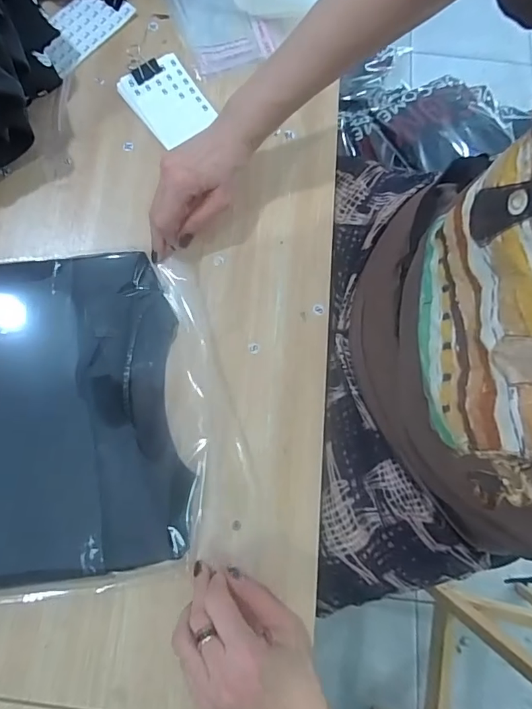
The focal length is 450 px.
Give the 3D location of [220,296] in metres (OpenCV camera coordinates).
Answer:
(-0.048, -0.060, 0.431)

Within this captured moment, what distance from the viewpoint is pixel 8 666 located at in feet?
1.187

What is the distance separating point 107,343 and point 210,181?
174 mm

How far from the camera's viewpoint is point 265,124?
1.204 feet

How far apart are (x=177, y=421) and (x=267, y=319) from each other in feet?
0.424

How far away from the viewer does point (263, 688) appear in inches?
13.24

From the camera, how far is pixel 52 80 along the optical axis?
1.332 feet

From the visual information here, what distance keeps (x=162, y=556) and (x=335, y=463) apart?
17.2 cm

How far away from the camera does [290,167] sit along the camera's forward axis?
46.2cm

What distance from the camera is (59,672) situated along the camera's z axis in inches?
14.59

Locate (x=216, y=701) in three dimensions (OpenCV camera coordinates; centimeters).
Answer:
(-4.0, 22.8, 33.4)

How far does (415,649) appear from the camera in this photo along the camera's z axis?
4.025 feet

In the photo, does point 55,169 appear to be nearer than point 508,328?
No

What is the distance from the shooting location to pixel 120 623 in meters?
0.380

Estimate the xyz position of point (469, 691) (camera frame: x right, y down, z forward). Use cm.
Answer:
(42.7, 73.6, 122.0)

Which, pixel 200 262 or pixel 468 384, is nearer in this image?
pixel 468 384

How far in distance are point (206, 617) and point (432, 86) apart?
4.673ft

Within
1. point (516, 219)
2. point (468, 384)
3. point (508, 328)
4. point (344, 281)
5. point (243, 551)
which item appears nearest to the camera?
point (516, 219)

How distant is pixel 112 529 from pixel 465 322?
0.305 meters

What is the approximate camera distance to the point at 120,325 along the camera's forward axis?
39.9cm

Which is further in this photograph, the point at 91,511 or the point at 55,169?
the point at 55,169

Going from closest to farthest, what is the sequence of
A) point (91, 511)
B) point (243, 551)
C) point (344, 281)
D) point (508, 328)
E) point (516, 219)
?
1. point (516, 219)
2. point (508, 328)
3. point (91, 511)
4. point (243, 551)
5. point (344, 281)

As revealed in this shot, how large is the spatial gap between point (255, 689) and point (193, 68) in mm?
552
